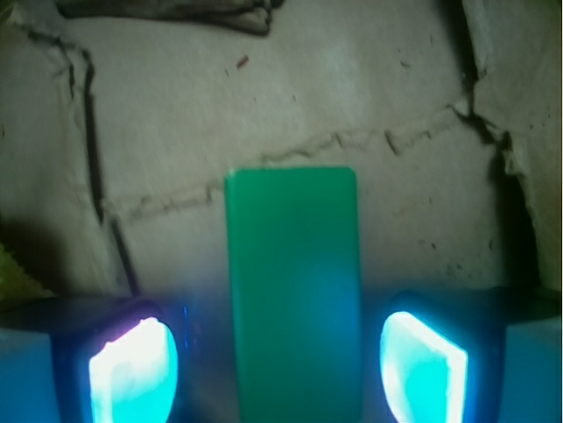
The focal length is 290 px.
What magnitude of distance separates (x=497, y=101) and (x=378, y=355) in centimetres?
7.5

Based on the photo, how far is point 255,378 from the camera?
0.207 ft

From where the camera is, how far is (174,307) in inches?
2.95

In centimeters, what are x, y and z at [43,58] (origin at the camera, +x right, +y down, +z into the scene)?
(-5.6, -3.9, 6.6)

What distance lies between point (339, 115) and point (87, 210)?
68mm

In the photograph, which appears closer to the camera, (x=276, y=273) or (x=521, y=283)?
(x=276, y=273)

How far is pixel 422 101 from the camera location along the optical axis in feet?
0.247

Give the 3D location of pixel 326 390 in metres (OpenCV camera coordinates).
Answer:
(0.014, 0.040, 0.065)

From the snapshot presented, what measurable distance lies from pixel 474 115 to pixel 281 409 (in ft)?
0.293

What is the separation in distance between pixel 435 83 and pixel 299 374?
82mm

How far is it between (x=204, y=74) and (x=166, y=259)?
4.8cm

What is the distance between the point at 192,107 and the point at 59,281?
0.184 ft

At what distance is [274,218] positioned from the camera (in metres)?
0.062

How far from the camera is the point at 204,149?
0.239 feet

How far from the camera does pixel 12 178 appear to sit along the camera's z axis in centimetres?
6.9

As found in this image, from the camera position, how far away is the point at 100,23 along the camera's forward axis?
68 mm

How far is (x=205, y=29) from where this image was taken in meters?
0.070

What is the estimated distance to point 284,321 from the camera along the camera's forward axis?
0.063 m

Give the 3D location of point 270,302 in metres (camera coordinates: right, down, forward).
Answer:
(0.001, 0.019, 0.062)
